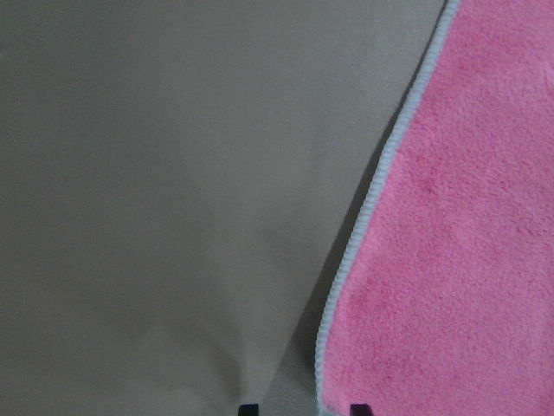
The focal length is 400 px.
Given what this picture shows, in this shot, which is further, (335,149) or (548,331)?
(548,331)

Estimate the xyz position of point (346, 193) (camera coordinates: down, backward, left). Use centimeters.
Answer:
(-0.7, -17.8, -3.1)

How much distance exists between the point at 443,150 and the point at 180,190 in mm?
125

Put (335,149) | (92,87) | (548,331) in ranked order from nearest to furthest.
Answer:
(92,87), (335,149), (548,331)

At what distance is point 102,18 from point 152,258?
0.313 feet

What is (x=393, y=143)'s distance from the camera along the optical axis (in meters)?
0.18

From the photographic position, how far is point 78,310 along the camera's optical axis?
0.15 metres

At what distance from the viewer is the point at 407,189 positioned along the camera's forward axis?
18.8 centimetres

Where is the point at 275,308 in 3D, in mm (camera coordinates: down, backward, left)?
(42, -171, 1)

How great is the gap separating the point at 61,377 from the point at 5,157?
0.09 meters

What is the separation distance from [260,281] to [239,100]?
7.6 cm

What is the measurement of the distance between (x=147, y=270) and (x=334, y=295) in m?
0.08

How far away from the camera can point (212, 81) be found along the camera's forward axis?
165 millimetres

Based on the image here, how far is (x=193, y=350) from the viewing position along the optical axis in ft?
0.54

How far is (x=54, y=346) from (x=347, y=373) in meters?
0.12

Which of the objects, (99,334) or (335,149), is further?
(335,149)

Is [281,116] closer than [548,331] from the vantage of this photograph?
Yes

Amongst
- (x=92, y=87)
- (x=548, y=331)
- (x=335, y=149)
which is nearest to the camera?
(x=92, y=87)

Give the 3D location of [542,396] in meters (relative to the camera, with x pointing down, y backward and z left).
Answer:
(0.095, -0.203, -0.135)

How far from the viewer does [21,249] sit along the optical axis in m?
0.15

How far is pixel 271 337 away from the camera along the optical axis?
0.559ft

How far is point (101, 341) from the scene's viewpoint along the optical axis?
155 mm

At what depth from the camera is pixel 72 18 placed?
153 mm
